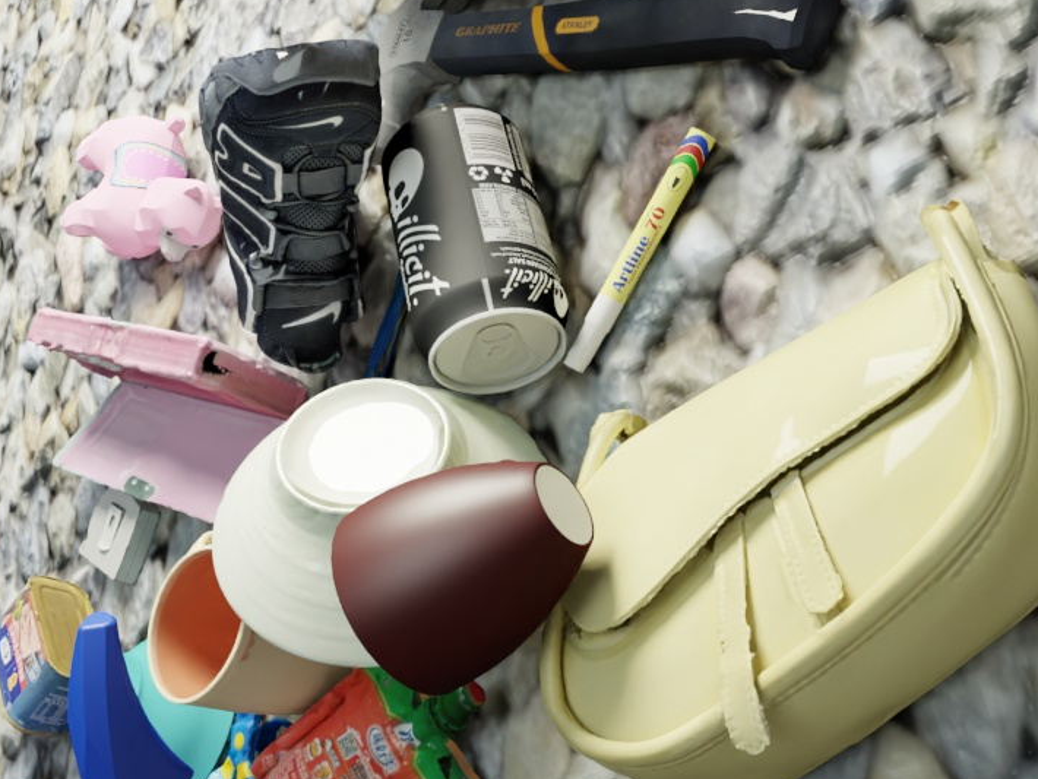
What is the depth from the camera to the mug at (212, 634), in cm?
72.9
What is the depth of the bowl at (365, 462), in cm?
65.6
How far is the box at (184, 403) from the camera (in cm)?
89.7
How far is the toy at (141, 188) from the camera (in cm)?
101.1
